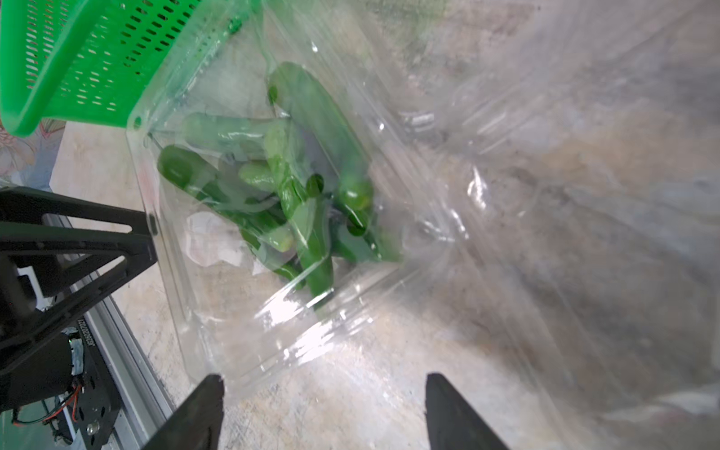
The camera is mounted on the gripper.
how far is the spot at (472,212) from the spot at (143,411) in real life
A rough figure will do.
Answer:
approx. 32 centimeters
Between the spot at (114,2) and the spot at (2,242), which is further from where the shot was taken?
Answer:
the spot at (114,2)
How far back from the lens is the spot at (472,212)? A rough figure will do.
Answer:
approx. 15 centimeters
